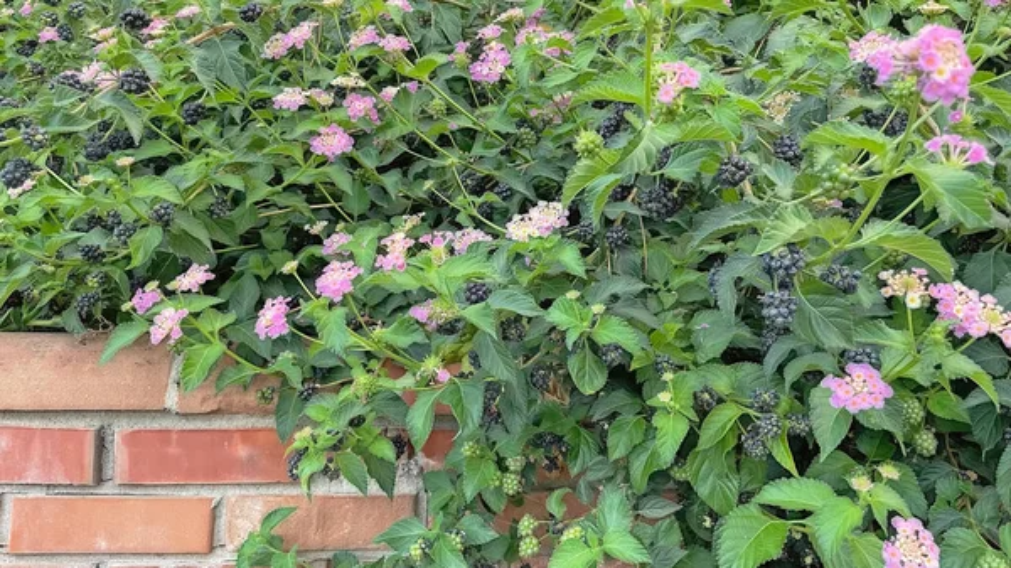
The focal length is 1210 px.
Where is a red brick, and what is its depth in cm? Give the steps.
Pixel: (110, 525)
Edge pixels: (10, 525), (211, 525)
Size in the image = 211 − 10 = 201 px
Physical size ≈ 19.0 cm
Distance = focal length × physical size / size in the image = 1210 × 19.0 / 201 = 114.4 cm
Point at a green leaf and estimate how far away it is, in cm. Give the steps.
Pixel: (909, 245)
Edge pixels: (863, 228), (954, 263)
Size in the image = √((954 − 863)² + (263 − 228)²) = 97 px
Physical size ≈ 6.9 cm
Distance = focal length × physical size / size in the image = 1210 × 6.9 / 97 = 86.1 cm
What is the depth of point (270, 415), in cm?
115.9
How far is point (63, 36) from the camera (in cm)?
147.0
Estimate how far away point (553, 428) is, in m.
1.056
